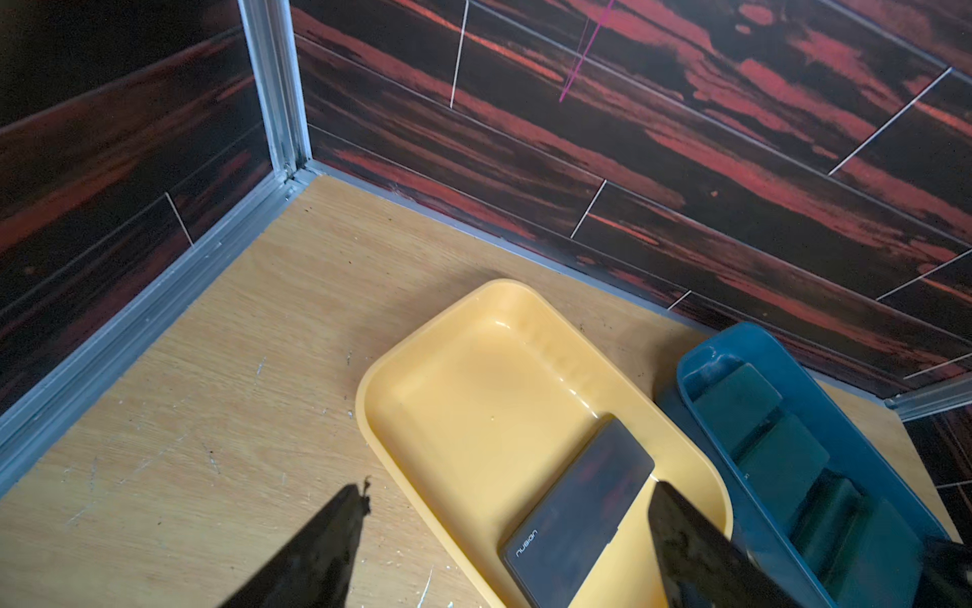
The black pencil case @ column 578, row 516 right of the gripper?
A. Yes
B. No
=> A.
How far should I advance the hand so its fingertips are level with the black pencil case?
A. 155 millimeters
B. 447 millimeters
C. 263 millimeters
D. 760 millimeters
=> A.
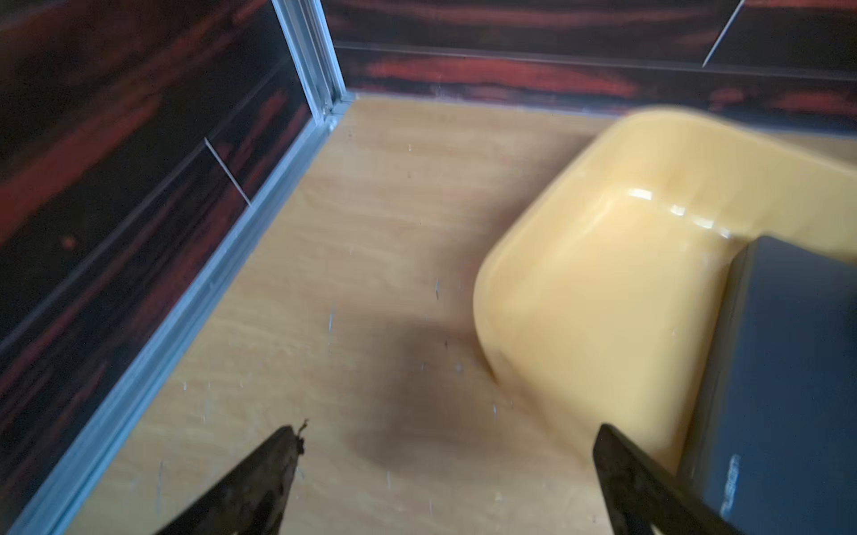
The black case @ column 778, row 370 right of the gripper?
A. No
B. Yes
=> B.
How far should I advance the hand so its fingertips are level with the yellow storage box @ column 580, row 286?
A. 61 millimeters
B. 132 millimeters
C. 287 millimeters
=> B.
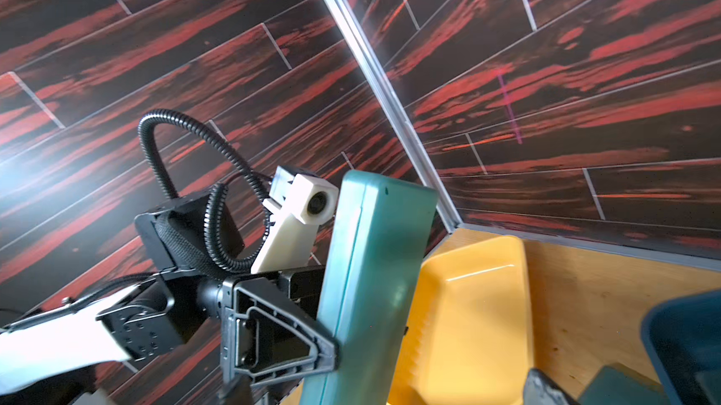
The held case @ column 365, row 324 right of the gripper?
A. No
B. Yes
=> A.
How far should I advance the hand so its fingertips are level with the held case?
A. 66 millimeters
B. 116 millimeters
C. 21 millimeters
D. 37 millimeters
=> A.
